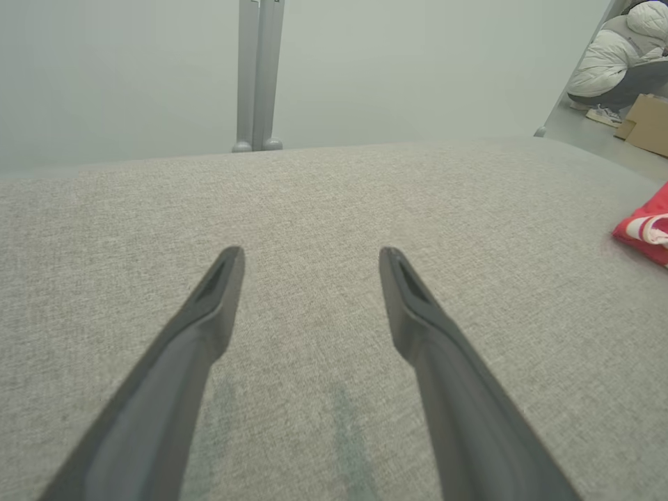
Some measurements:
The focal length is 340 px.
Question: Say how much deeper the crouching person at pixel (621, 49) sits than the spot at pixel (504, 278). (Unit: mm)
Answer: 2029 mm

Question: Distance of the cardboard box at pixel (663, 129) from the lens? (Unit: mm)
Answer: 2074 mm

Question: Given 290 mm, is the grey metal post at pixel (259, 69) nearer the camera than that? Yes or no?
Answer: No

